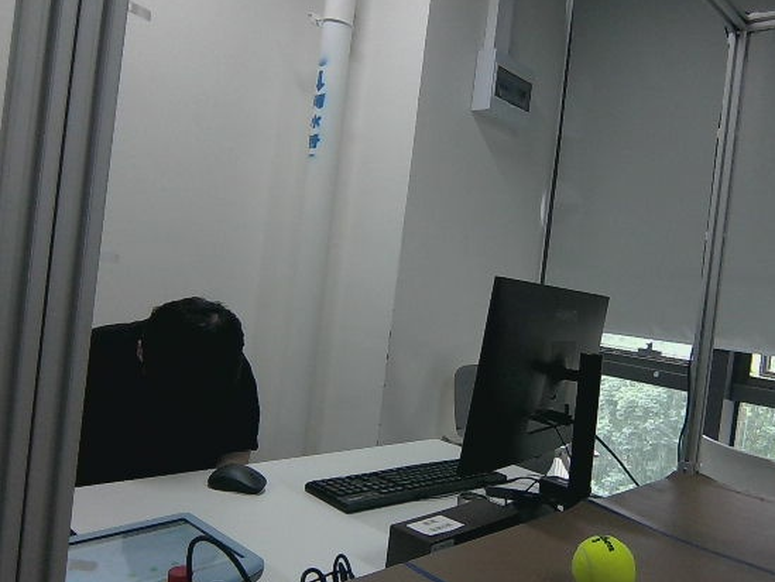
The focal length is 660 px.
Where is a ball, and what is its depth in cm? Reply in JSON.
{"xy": [603, 568], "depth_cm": 70.9}
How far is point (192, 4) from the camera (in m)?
2.384
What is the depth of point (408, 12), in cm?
251.8
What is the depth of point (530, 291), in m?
1.099
